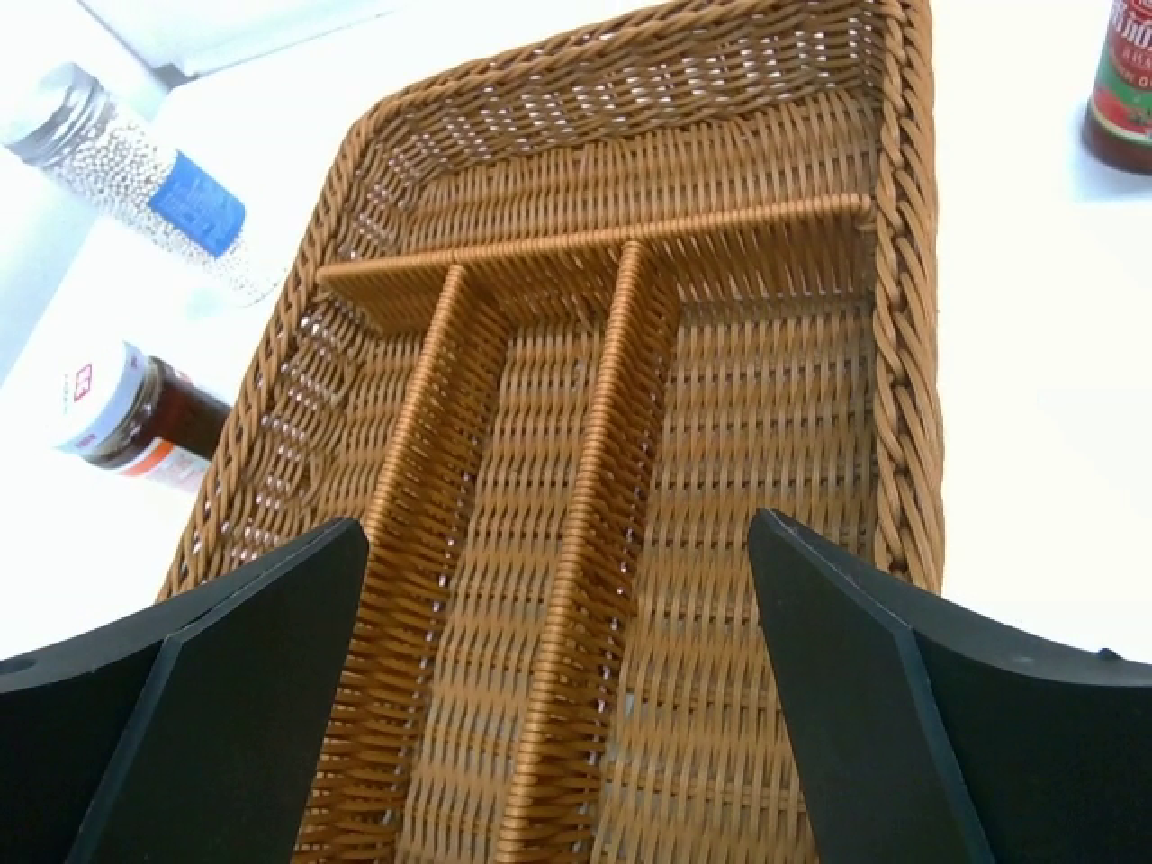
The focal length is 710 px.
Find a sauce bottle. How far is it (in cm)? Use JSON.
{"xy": [134, 418], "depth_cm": 33.1}
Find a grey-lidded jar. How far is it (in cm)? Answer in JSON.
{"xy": [69, 126], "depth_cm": 35.8}
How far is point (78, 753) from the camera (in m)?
0.065
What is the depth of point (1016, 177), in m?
0.280
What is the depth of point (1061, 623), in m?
0.213
